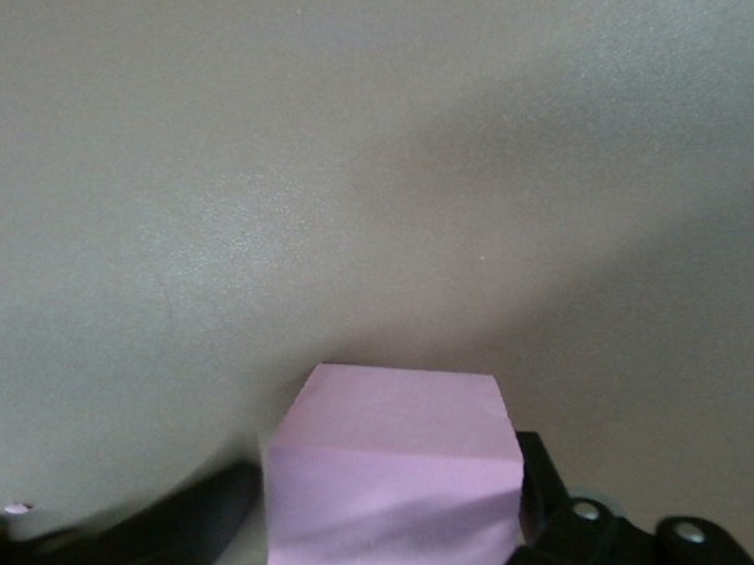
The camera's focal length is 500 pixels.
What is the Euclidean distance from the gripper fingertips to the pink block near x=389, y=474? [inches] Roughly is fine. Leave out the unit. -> 2
